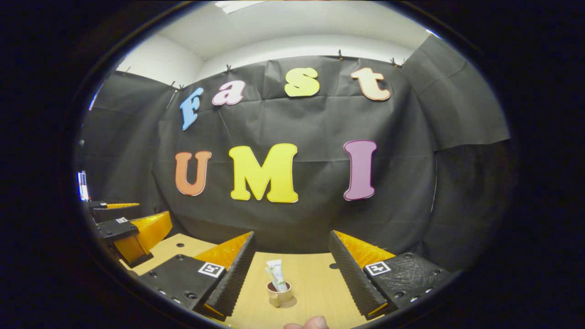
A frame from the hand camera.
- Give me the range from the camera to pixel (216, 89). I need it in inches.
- The depth is 25.5 inches.
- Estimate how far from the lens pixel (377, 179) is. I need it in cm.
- It's roughly 56.5 centimeters from the lens.
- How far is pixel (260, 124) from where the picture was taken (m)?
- Depth: 0.639 meters.
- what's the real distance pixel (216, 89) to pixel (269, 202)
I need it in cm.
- Looks like 77.1 centimeters.
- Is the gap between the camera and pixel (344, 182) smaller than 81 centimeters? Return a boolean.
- true
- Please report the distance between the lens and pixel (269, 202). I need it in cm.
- 62.0 centimeters.
